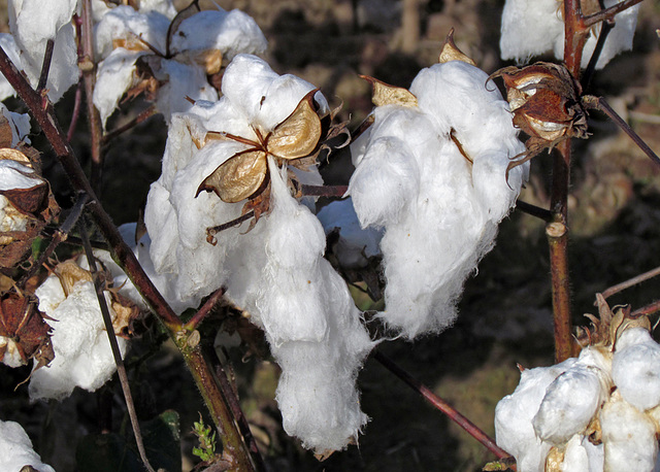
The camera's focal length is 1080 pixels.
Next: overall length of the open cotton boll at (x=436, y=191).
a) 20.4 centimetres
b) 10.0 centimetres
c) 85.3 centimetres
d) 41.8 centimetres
b
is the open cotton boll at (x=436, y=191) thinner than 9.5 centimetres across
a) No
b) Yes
b
